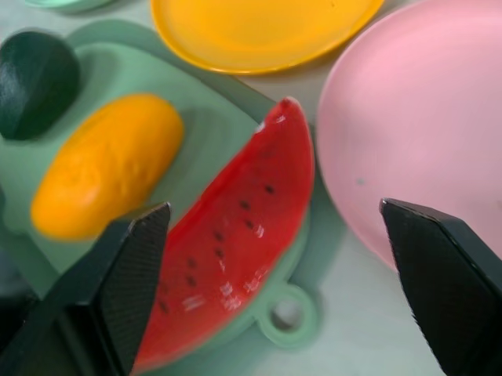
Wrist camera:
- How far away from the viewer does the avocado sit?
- 22.1 cm
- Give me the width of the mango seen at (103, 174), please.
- 5.9 cm
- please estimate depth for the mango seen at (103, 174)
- 17.0 cm
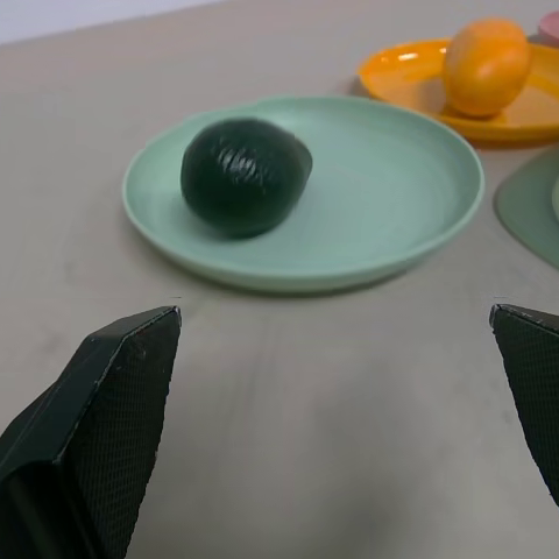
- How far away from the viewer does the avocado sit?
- 20.6 cm
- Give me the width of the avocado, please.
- 5.8 cm
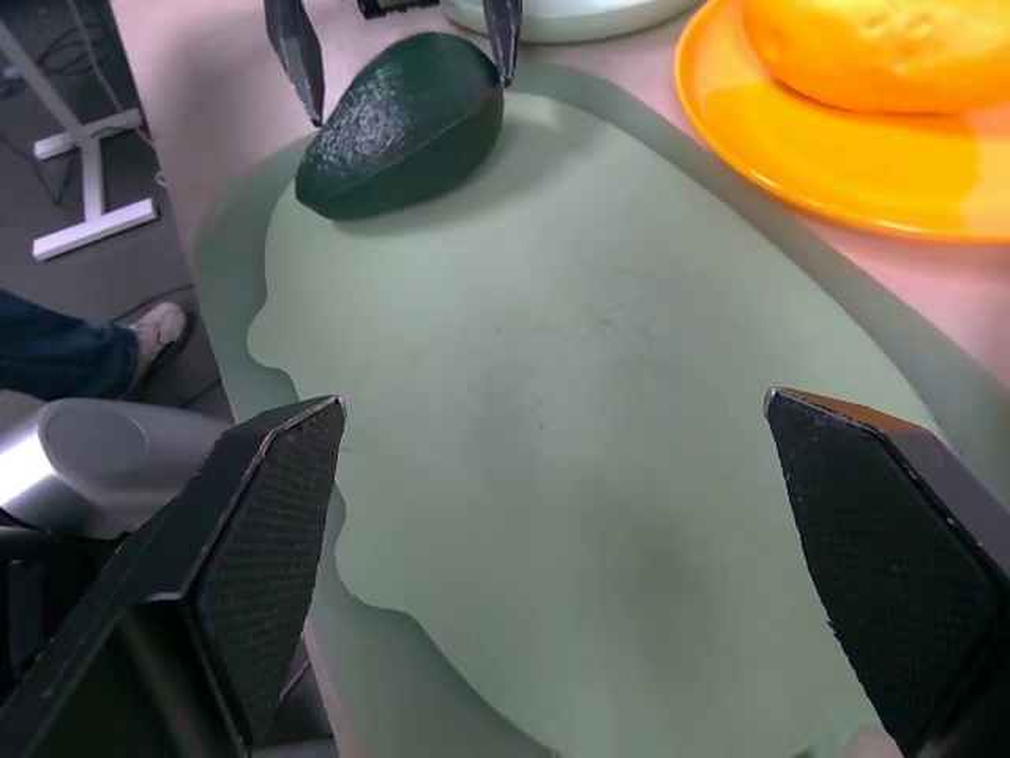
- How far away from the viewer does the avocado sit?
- 23.1 cm
